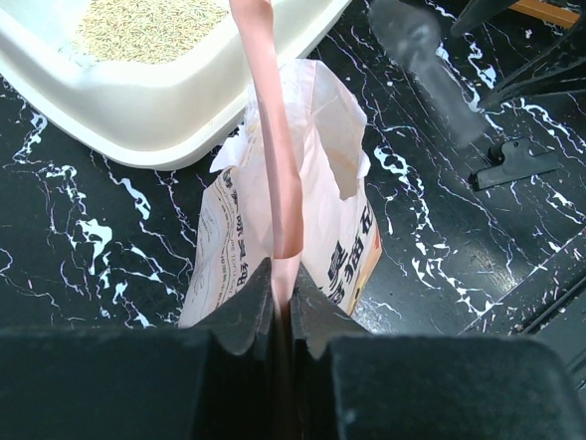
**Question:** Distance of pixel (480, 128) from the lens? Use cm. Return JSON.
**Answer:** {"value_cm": 44.3}

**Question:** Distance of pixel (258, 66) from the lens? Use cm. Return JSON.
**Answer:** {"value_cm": 9.0}

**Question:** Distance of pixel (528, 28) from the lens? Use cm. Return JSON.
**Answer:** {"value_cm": 48.3}

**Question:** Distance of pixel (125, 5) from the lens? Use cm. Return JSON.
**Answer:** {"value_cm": 44.6}

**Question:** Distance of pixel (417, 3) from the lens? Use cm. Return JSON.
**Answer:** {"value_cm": 48.4}

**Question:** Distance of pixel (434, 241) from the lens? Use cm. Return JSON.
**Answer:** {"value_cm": 40.6}

